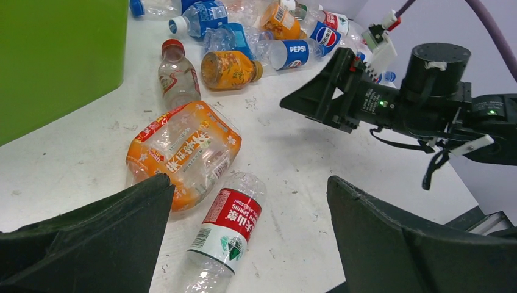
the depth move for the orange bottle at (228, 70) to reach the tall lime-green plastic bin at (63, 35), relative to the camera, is closer
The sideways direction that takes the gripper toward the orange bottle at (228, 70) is left.
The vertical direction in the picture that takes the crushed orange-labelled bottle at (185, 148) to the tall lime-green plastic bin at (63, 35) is up.
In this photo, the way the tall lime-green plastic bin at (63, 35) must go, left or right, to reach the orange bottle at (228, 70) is right.
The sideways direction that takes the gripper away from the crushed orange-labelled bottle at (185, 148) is right.
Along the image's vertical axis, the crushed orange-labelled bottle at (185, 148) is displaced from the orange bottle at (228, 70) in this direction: down.
